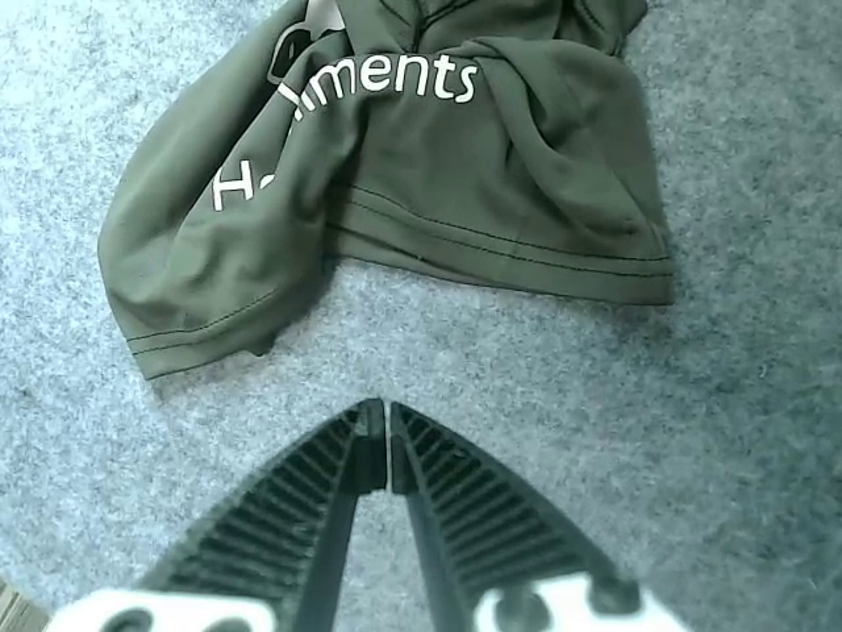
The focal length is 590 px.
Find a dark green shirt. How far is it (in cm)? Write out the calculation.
Position in the image: (396, 173)
Opposite edges: (110, 206), (648, 126)
Size in pixels = √((648 - 110)² + (206 - 126)²) = 544 px
Physical size ≈ 22.3 cm
Depth = focal length · physical size / size in pixels = 590 · 22.3 / 544 = 24.2 cm
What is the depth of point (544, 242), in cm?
23.8
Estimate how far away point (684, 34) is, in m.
0.244
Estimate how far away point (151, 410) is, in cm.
26.8
